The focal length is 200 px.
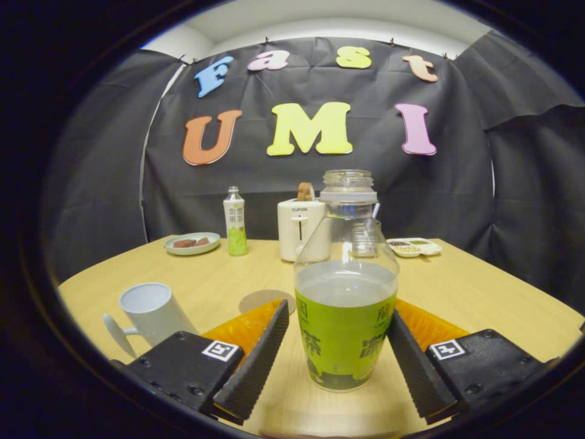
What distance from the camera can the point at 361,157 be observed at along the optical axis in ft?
2.309

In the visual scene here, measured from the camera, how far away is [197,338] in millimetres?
76

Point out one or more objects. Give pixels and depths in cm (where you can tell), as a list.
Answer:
- juice bottle (346, 286): 9.0 cm
- plate (192, 243)
- divided snack tray (414, 246): 47.6 cm
- wooden table (489, 292): 18.7 cm

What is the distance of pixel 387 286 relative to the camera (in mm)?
89

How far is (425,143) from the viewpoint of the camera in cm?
62.7

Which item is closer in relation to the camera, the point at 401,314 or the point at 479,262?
the point at 401,314

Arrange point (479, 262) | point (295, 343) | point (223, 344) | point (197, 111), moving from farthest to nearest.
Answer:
point (197, 111) > point (479, 262) > point (295, 343) > point (223, 344)

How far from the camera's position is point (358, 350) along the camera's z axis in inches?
3.50

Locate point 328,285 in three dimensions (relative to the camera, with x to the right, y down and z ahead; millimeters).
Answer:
(17, 38, 93)

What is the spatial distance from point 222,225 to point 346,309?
2.631 feet

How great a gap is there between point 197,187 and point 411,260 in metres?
0.888

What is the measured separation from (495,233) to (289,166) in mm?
1002

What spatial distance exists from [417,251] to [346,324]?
46.3cm

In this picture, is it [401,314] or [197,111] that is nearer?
[401,314]

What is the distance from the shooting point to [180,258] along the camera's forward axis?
517mm

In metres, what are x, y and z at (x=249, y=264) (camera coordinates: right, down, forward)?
(-0.112, 0.128, 0.477)

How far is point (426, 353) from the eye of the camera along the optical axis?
0.175ft

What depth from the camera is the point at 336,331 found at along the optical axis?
89mm
